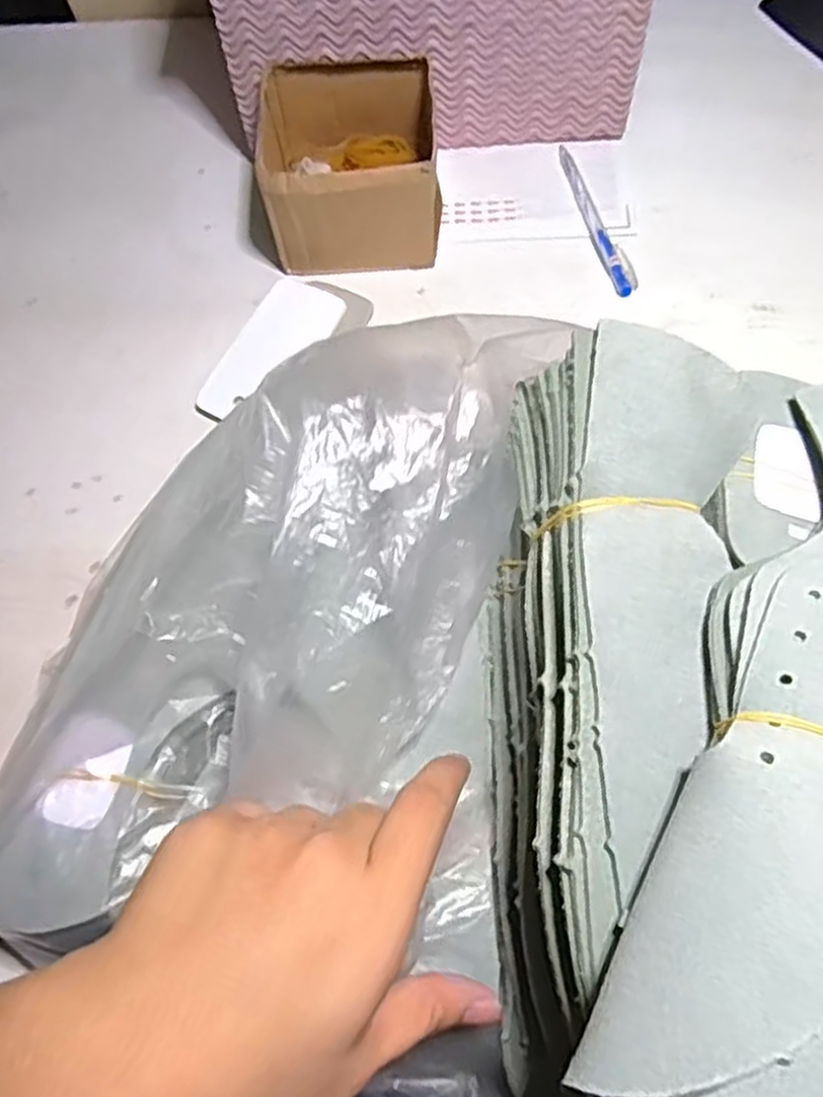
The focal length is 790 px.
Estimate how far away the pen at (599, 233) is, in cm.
51.2
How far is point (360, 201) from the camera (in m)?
0.46
